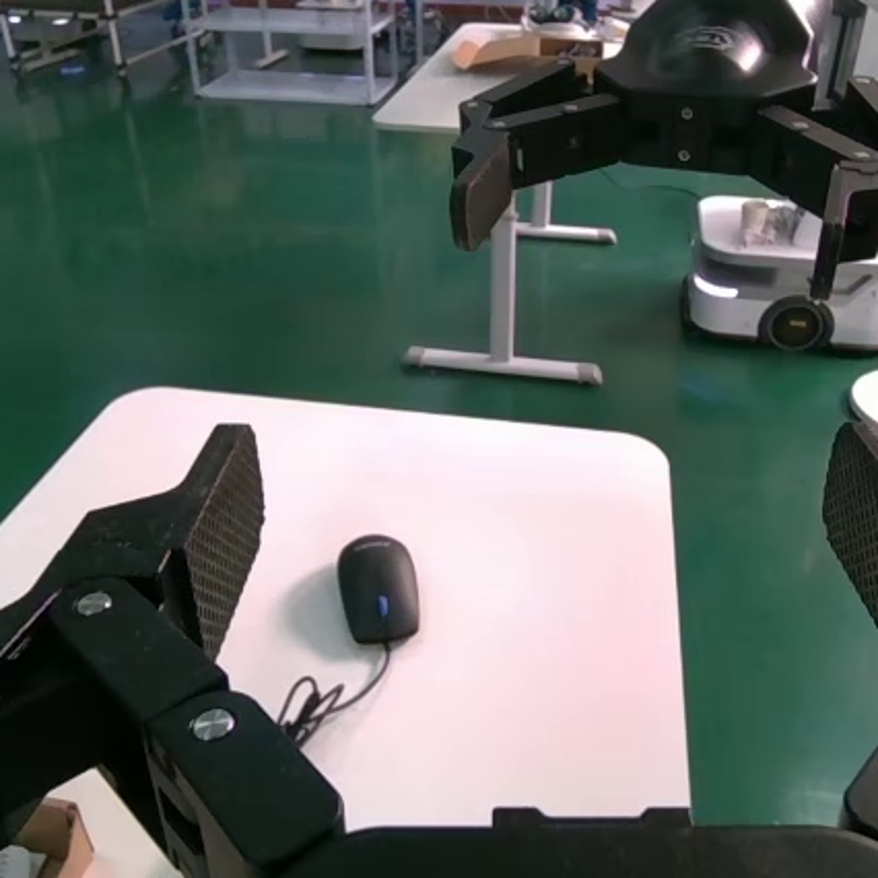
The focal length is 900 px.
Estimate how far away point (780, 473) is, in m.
2.05
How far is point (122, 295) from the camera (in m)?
2.62
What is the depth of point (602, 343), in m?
2.49
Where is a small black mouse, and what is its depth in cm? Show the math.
Position in the image: (378, 578)
Edges: (371, 537), (386, 641)
Apparent size = sqrt((386 - 371)^2 + (641 - 537)^2) = 105 px
Actual size ≈ 7.3 cm
Depth = focal length * actual size / apparent size = 900 * 7.3 / 105 = 62.6 cm
